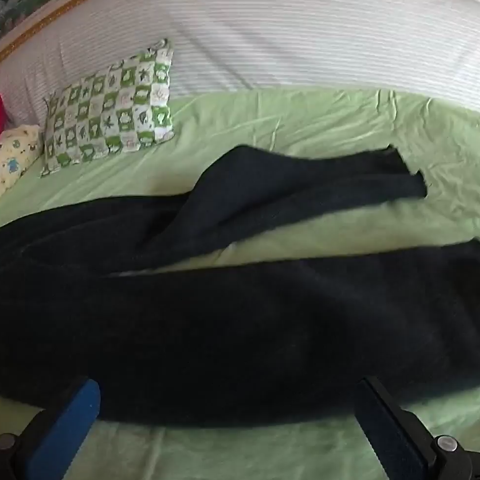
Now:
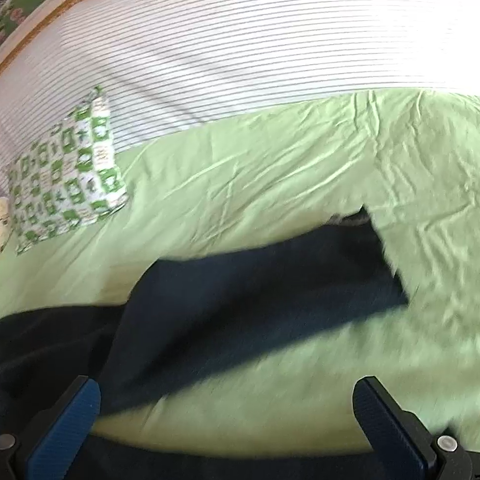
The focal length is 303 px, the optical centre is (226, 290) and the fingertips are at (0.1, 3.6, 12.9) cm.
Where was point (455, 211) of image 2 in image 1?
[452, 162]
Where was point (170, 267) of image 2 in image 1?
[250, 152]
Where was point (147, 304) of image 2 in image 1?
[224, 176]
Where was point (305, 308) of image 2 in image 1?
[354, 184]
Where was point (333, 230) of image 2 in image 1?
[368, 155]
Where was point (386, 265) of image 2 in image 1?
[408, 169]
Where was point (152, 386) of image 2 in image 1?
[224, 232]
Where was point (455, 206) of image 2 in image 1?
[452, 160]
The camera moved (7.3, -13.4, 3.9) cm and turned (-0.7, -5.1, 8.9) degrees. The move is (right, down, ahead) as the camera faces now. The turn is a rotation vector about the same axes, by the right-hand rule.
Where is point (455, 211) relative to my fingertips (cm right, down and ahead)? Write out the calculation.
In image 1: (452, 162)
Lens distortion: too large to triangulate
Estimated depth ≈ 20.5 cm
Right of the camera ≈ 20.3 cm
Down from the camera ≈ -7.1 cm
Offset = (right, down, depth) - fingertips = (20.3, -7.1, 20.5) - (0.1, 3.6, 12.9) = (20.2, -10.7, 7.6) cm
Is that point where the fingertips would close? no
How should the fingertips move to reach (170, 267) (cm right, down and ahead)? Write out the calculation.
In image 1: (250, 152)
Lens distortion: too large to triangulate
Estimated depth ≈ 24.8 cm
Right of the camera = (x - centre x) · depth / focal length = (170 - 226) · 24.8 / 303 = -4.6 cm
Down from the camera = (y - centre y) · depth / focal length = (267 - 290) · 24.8 / 303 = -1.9 cm
Offset = (right, down, depth) - fingertips = (-4.6, -1.9, 24.8) - (0.1, 3.6, 12.9) = (-4.7, -5.5, 11.9) cm
Is that point where the fingertips would close? no
